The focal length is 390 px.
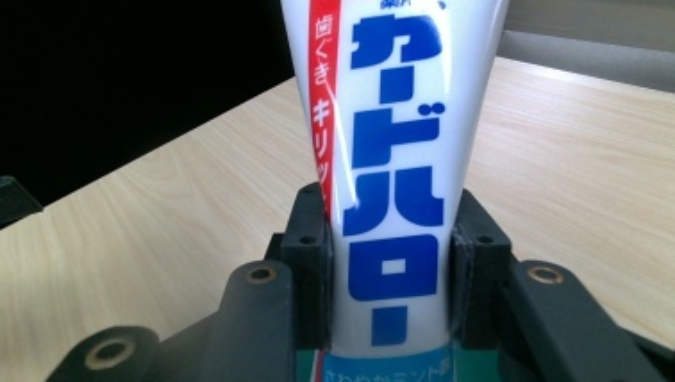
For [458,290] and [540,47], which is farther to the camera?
[540,47]

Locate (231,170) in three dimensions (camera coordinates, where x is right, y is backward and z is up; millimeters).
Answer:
(-98, -360, 19)

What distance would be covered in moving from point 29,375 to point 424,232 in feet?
0.906

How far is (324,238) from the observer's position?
0.078 meters

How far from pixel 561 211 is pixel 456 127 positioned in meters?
0.211

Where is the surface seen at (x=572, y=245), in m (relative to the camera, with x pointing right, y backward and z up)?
(0.140, -0.227, -0.033)

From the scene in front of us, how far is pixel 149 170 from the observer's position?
389mm

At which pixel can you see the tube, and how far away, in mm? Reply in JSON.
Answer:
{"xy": [395, 145], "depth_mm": 77}

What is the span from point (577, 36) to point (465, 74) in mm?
1429

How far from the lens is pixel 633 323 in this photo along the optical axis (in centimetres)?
18.8

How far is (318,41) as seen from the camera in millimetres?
75

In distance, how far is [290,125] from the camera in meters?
0.399

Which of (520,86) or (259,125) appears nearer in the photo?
(520,86)

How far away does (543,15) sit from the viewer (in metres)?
1.244

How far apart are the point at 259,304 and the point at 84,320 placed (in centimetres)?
26.1

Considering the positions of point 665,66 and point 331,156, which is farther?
point 665,66

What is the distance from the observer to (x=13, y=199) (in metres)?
0.207

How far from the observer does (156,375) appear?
0.056 metres
